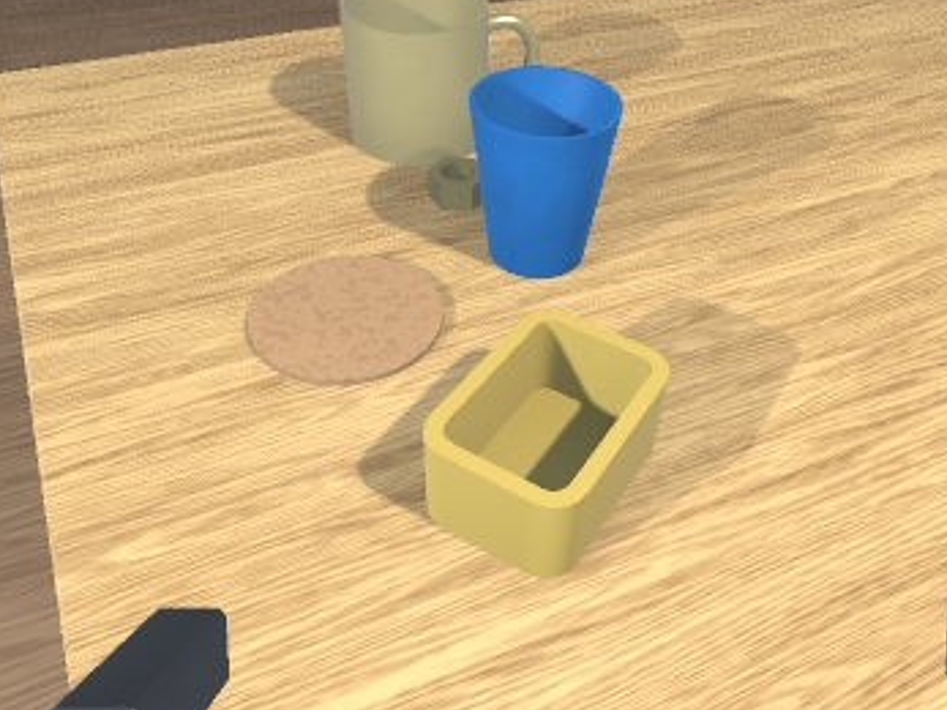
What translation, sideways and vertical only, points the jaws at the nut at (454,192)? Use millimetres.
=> left by 59 mm, up by 89 mm
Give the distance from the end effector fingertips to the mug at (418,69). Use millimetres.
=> 447 mm
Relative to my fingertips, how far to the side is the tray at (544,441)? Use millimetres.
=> left by 6 mm
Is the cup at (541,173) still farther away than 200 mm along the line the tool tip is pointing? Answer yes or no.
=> yes
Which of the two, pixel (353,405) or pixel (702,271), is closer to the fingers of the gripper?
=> pixel (353,405)
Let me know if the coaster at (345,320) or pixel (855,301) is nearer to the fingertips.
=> the coaster at (345,320)
